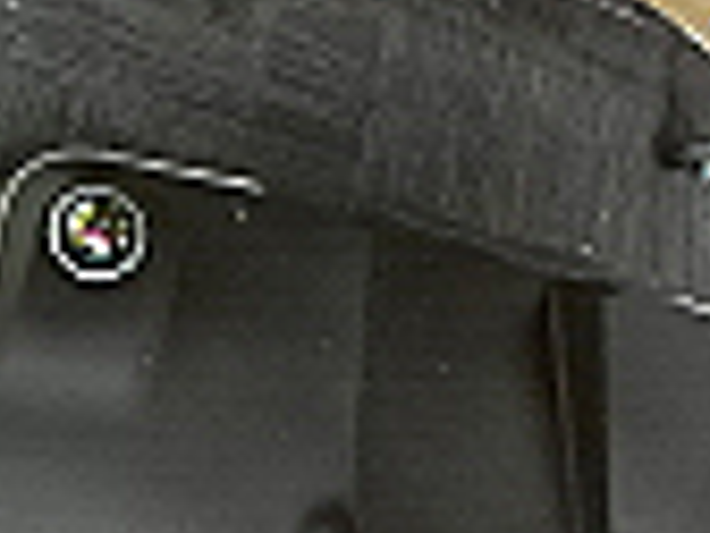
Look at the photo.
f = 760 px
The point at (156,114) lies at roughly 71.4cm from the camera.
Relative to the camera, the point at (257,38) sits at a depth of 77.3cm.
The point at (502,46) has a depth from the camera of 90.3cm.
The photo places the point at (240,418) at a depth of 42.3cm.
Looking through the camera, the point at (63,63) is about 68.3cm away.
